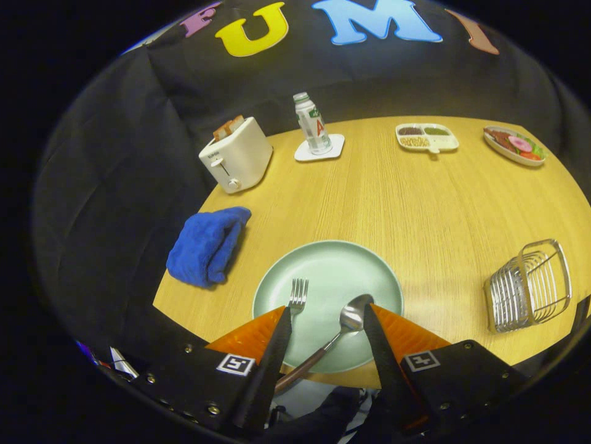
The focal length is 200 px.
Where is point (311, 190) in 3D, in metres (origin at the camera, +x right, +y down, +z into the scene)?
(0.033, -0.076, 0.415)

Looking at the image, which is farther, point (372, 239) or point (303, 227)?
point (303, 227)

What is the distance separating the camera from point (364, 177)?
38.4 cm

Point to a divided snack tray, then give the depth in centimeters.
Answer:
[427, 137], 37.4 centimeters

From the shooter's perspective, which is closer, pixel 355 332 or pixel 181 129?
pixel 355 332

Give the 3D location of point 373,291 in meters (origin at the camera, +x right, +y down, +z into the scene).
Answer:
(0.096, 0.102, 0.223)

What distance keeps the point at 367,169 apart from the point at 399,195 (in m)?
0.11

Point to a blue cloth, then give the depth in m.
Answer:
(207,245), 0.325 m

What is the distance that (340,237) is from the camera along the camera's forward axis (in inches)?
12.26

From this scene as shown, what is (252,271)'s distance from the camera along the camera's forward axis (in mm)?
334

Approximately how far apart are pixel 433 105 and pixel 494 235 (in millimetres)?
533

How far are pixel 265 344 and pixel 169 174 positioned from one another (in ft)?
2.55

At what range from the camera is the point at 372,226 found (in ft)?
0.98

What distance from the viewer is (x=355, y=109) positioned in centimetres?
53.1

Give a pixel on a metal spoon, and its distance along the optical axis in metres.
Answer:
(351, 316), 0.199 metres

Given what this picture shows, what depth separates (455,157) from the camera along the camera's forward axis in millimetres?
315

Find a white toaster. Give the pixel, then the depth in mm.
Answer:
(235, 155), 422 mm

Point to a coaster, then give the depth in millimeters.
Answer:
[335, 147], 489 millimeters

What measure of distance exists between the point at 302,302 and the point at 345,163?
0.36m

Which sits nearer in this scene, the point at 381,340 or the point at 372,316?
the point at 381,340

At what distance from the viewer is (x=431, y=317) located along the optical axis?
0.17 metres

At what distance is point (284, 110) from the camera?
58.5 cm

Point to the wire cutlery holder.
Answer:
(529,287)
